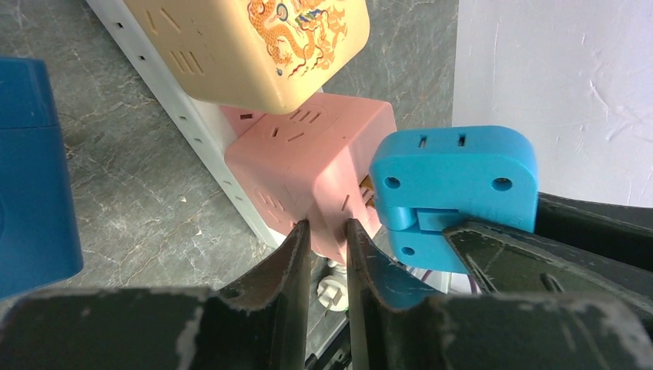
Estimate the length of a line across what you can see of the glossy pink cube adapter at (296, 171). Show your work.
Actual size: about 6.6 cm
Edges: (226, 160), (361, 182)
Size in pixels = sqrt((361 - 226)^2 + (182 - 160)^2) = 137 px
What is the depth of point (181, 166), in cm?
17.4
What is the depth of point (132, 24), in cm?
11.8
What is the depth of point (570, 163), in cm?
45.4
